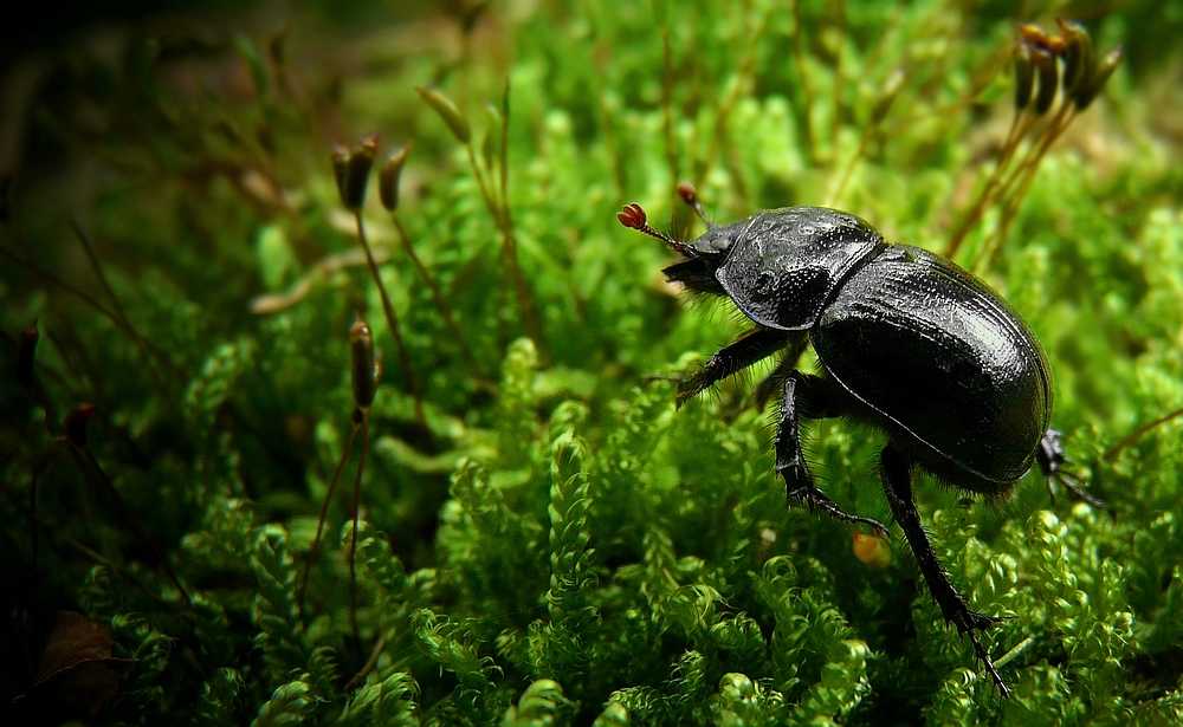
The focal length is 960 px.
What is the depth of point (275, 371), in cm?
5.0
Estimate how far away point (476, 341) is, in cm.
5.0
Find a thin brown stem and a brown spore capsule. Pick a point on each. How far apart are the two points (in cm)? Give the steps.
Thin brown stem: at (510, 251), depth ~ 4.8 cm
Brown spore capsule: at (362, 363), depth ~ 3.4 cm
Gap in the image plane ~ 0.7 cm
Depth gap = 4.8 - 3.4 = 1.4 cm
Distance = sqrt(gap in the image plane**2 + depth gap**2) = sqrt(0.7**2 + 1.4**2) = 1.6 cm
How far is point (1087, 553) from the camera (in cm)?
3.8
